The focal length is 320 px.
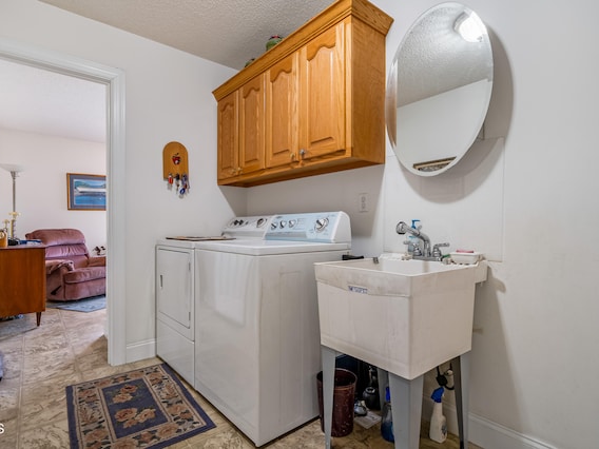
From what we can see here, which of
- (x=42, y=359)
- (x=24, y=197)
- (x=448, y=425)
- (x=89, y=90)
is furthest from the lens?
(x=24, y=197)

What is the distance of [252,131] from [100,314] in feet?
8.92

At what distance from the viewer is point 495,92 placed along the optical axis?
4.69 ft

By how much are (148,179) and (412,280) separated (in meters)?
2.07

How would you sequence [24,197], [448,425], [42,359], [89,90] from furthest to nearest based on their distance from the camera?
[24,197], [89,90], [42,359], [448,425]

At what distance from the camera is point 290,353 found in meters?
1.51

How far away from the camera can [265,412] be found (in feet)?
4.62

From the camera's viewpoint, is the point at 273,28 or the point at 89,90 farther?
the point at 89,90

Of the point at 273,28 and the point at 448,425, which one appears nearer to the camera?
the point at 448,425

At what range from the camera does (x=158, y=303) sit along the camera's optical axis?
92.2 inches

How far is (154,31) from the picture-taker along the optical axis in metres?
2.25

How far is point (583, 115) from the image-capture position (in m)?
1.21

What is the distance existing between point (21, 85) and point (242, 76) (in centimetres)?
249

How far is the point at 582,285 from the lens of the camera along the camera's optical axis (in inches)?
47.9

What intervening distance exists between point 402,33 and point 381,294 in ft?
4.80

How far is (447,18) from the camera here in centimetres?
156

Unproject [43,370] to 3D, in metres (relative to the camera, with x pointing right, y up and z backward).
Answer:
(-1.70, -0.97, -2.07)

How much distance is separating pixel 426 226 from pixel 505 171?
0.42m

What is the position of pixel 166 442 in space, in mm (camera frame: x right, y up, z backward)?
(-598, -973, -1413)

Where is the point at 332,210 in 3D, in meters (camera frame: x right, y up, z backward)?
(0.22, 0.09, -2.15)

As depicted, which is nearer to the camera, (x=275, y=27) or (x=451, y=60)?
(x=451, y=60)

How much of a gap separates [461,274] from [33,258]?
11.7 feet

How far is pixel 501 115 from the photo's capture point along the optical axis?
1410mm
